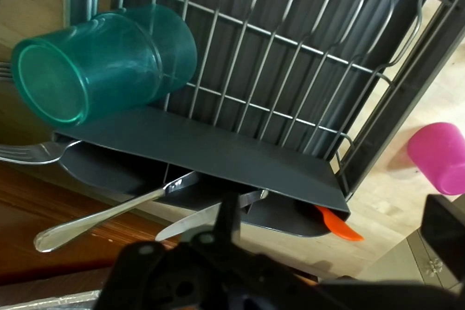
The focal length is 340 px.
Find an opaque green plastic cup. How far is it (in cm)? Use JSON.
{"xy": [99, 67], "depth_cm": 24.7}
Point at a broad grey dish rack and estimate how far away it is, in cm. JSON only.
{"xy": [251, 126], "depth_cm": 42.7}
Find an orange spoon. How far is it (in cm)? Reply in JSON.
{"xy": [336, 225], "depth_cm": 36.6}
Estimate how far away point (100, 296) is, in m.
0.09
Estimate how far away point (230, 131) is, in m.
0.43
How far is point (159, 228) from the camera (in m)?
0.42
